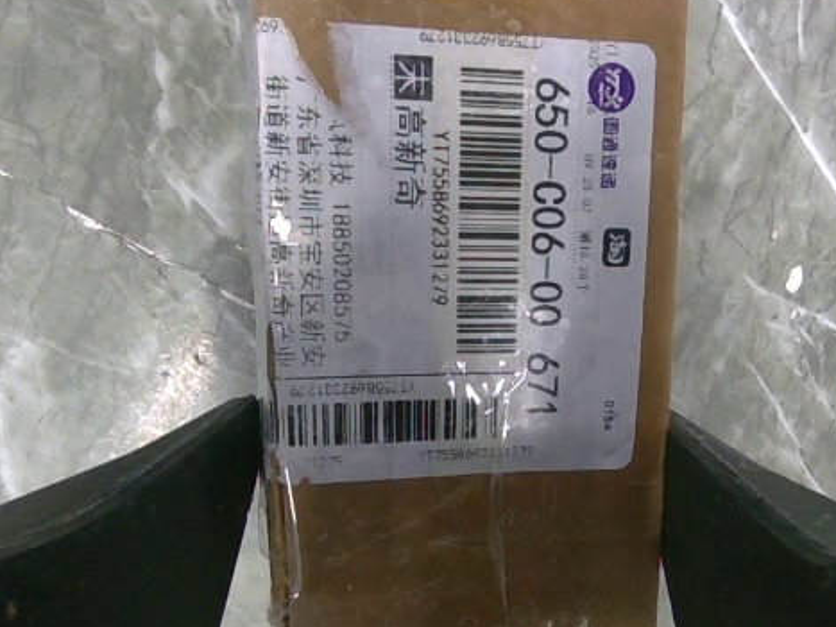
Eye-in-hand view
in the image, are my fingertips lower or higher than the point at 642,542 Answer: The fingertips are higher in the image.
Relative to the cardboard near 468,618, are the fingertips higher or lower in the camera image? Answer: In the camera image, the fingertips appear higher than the cardboard near 468,618.
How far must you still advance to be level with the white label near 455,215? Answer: About 0.007 meters, forward only.
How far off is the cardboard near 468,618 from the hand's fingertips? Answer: Around 0.041 meters to the cardboard near 468,618.
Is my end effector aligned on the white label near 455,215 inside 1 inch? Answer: No
